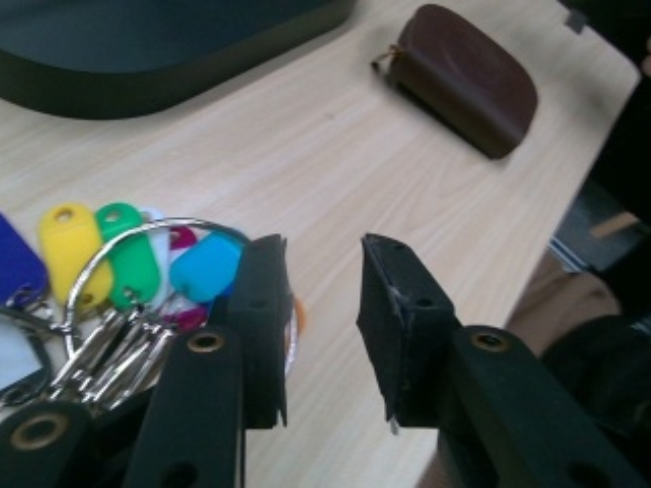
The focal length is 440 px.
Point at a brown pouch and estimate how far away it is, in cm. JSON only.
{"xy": [452, 66], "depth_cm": 27.7}
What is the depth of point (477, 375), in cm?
6.3
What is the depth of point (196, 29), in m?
0.259
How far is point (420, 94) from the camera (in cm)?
28.5
